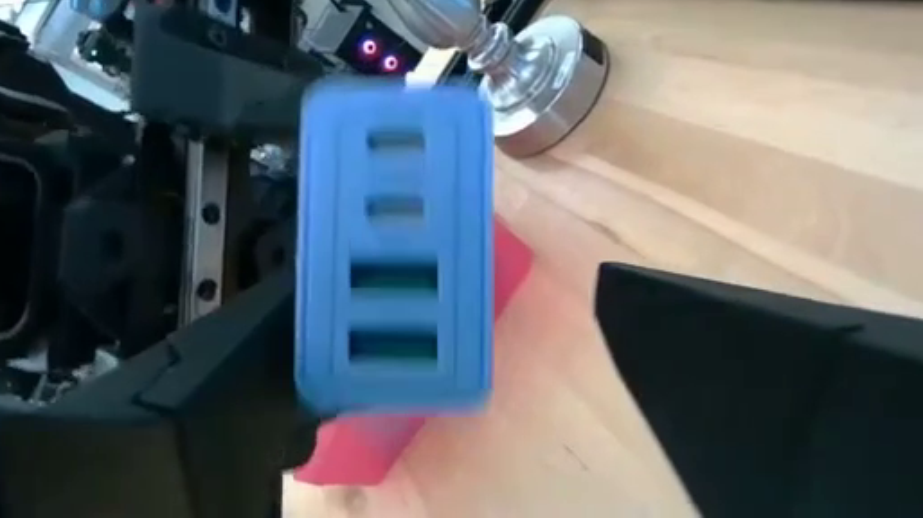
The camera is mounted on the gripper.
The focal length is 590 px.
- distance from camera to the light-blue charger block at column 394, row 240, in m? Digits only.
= 0.078
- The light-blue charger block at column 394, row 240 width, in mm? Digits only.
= 26
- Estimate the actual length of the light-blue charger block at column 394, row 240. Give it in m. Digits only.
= 0.045
